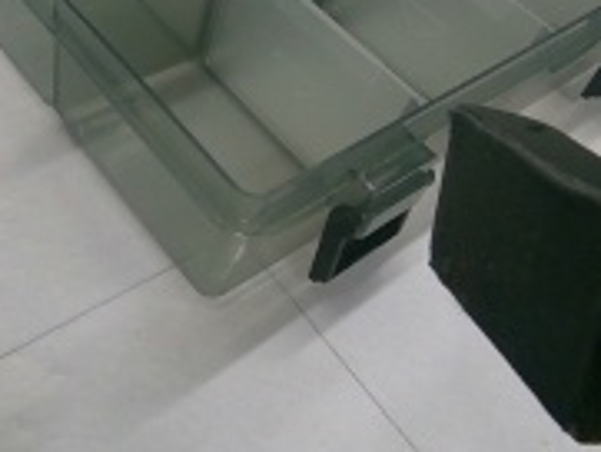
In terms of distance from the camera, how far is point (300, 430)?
0.153 m

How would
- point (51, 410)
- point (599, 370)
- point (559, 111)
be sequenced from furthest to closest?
1. point (559, 111)
2. point (51, 410)
3. point (599, 370)

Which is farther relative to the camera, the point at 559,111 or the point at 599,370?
the point at 559,111

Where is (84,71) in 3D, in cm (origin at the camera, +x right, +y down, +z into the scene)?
(-4.5, -3.2, 14.4)

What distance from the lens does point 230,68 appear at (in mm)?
194

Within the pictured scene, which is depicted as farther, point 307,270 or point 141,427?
point 307,270

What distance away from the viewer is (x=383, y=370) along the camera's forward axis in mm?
167

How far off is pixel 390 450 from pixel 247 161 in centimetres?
7.8

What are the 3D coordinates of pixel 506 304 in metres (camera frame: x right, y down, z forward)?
(0.026, 0.010, 0.099)

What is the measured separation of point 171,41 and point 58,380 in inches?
3.69

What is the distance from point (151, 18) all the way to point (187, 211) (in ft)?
0.184

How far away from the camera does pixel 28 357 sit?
142 millimetres

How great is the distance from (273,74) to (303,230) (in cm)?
4.6

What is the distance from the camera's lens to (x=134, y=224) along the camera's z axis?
167mm

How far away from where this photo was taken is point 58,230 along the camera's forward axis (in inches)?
6.30

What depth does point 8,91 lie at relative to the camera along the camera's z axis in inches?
7.00

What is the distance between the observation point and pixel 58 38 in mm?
148

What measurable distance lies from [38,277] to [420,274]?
92mm

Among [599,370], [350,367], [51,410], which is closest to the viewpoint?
[599,370]

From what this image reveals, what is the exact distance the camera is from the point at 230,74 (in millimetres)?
195

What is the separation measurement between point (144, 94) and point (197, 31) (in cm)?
6.3

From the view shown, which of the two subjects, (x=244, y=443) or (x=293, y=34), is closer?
(x=244, y=443)

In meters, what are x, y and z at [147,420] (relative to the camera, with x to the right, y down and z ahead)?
(-0.031, 0.039, 0.143)
